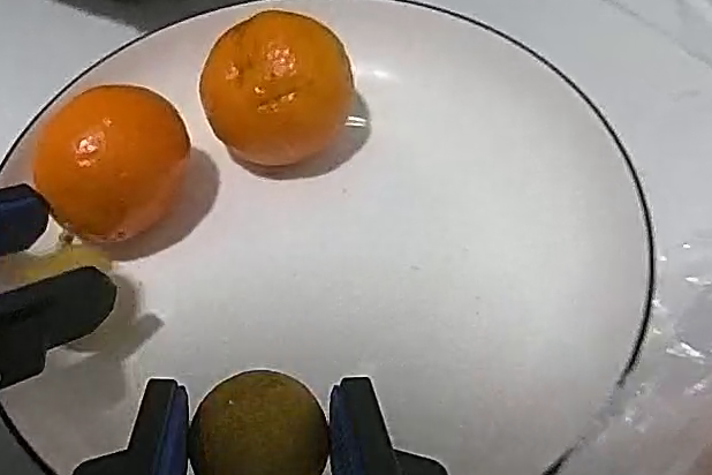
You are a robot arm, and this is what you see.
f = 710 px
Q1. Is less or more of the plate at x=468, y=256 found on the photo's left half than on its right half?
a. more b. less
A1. b

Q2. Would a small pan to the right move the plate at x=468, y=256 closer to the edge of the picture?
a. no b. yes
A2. a

